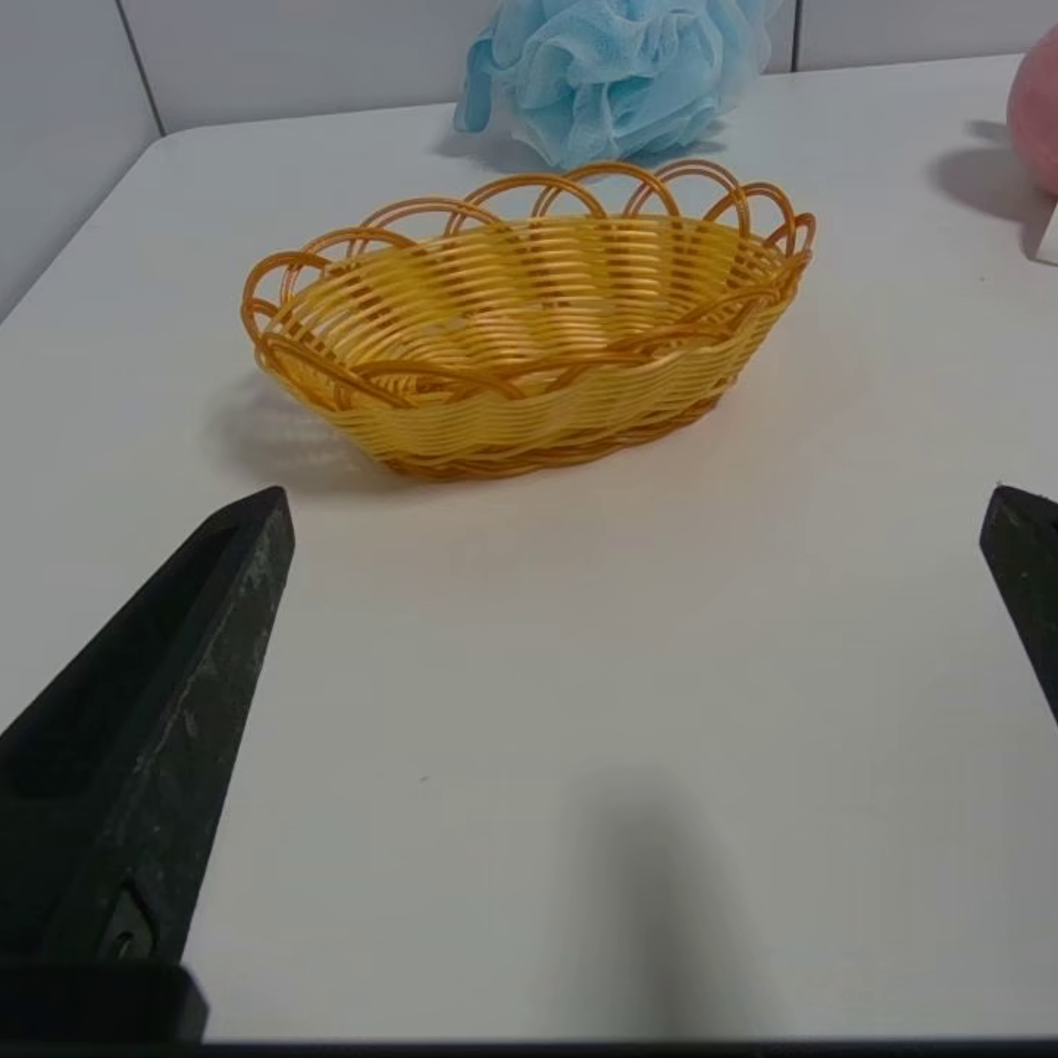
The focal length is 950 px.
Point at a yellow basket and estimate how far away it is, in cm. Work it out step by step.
Pixel: (537, 372)
Endpoints: (280, 380), (810, 259)
Size in the image = √((810 − 280)² + (380 − 259)²) = 544 px
Physical size ≈ 16.8 cm
Depth = focal length × physical size / size in the image = 950 × 16.8 / 544 = 29.3 cm
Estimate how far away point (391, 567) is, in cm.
27.6
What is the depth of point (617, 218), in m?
0.35
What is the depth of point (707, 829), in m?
0.20
